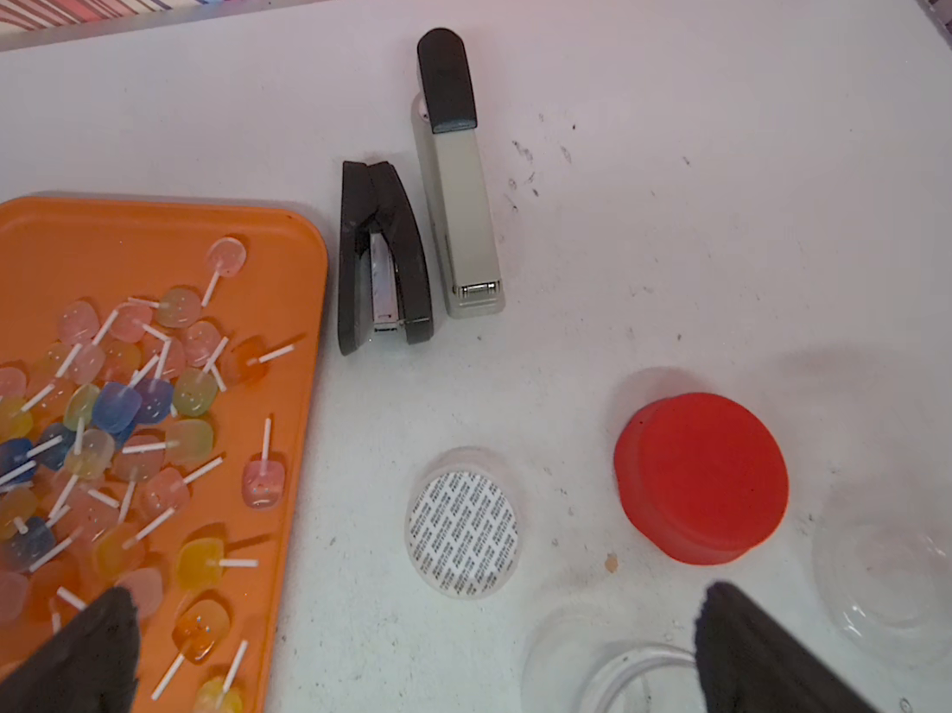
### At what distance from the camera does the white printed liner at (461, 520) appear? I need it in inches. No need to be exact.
Maybe 11 inches.

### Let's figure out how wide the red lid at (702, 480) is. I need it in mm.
roughly 74 millimetres

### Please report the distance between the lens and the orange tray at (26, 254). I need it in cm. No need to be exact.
Close to 35 centimetres.

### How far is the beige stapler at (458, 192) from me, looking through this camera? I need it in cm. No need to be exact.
Its depth is about 31 centimetres.

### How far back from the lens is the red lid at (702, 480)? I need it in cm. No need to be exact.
Maybe 26 centimetres.

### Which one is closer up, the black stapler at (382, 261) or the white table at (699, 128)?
The black stapler, I think.

